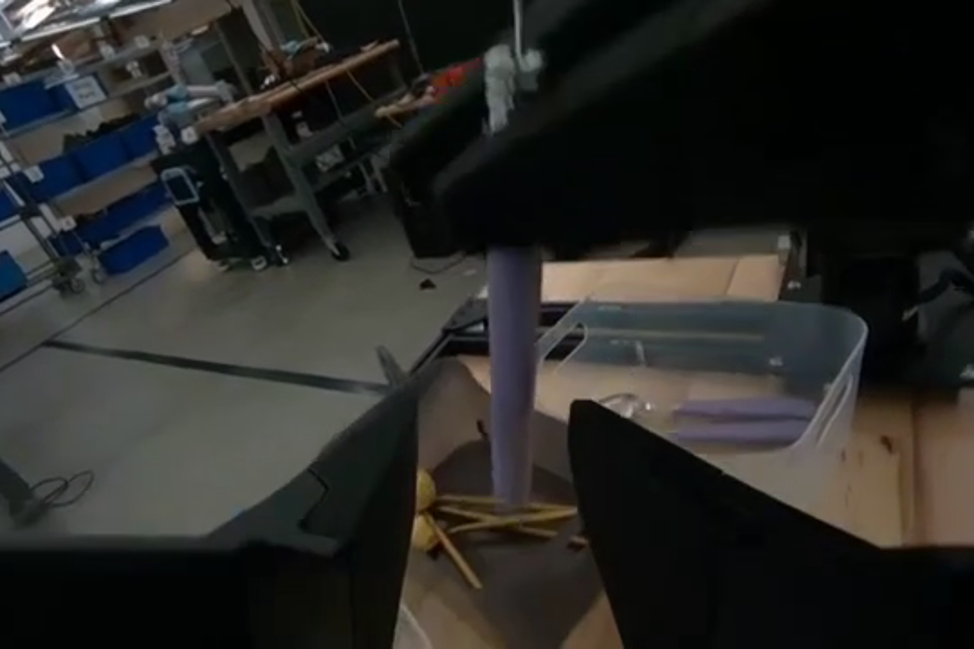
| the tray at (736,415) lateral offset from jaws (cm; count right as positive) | 19 |
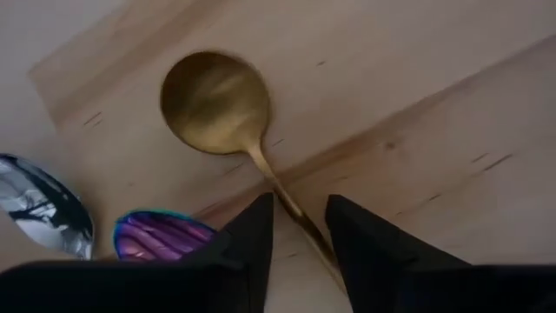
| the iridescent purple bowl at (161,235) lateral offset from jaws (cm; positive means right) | -5 |
